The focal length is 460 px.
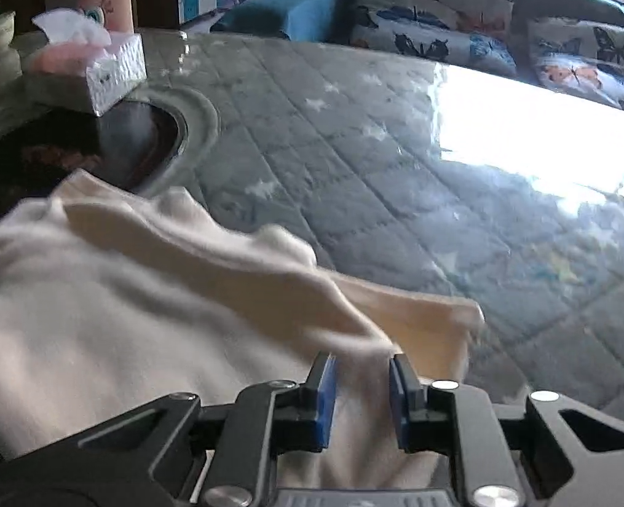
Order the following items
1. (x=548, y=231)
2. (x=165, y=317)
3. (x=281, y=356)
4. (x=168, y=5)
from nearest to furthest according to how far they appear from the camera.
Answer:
1. (x=281, y=356)
2. (x=165, y=317)
3. (x=548, y=231)
4. (x=168, y=5)

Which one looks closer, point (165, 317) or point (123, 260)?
point (165, 317)

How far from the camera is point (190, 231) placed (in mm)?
227

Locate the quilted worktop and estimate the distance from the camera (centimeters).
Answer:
[516, 209], 29.0 centimeters

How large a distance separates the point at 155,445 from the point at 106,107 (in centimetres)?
42.4

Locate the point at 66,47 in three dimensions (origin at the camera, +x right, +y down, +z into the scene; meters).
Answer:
(-0.262, -0.212, 0.390)

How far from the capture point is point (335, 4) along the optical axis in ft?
5.00

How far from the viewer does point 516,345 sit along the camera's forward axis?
0.21 metres

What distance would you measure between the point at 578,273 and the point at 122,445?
0.26 m

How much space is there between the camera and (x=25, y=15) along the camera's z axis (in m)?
1.95

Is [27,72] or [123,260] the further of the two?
[27,72]

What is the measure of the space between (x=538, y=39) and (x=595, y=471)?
5.861ft

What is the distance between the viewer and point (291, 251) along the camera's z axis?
213 mm

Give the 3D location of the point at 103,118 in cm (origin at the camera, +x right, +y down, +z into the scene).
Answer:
(-20.3, -12.8, 39.3)

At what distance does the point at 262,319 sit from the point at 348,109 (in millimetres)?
271

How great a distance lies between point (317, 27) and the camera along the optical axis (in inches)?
55.18

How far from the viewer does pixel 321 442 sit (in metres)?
0.09

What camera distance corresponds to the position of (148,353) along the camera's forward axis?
6.69 inches
